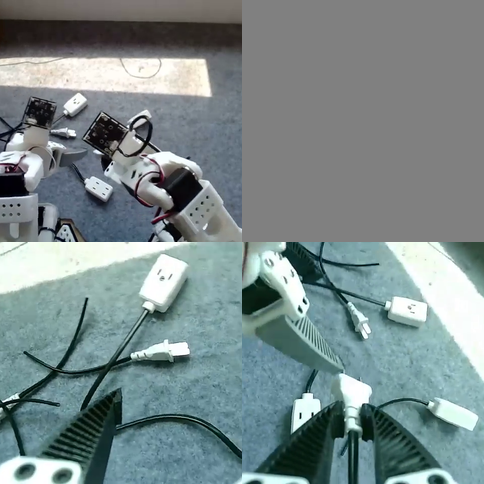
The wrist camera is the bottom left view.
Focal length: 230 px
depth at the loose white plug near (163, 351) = 20 cm
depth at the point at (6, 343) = 27 cm
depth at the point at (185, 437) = 20 cm
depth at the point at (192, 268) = 23 cm
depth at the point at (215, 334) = 21 cm
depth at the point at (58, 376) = 24 cm
